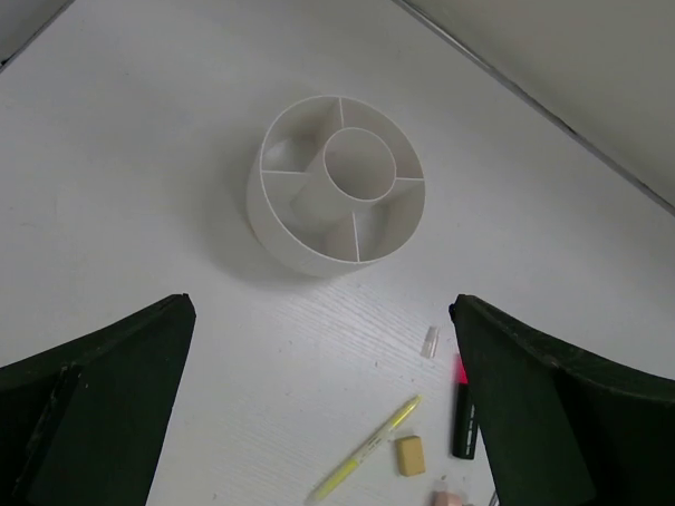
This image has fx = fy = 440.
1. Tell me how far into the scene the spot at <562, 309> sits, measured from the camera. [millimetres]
536
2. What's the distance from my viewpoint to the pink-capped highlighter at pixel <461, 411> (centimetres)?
44.0
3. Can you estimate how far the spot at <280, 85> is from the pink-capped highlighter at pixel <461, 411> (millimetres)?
389
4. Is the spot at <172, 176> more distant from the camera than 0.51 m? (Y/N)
N
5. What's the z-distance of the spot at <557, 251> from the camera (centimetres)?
55.6
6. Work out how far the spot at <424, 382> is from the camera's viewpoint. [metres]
0.445
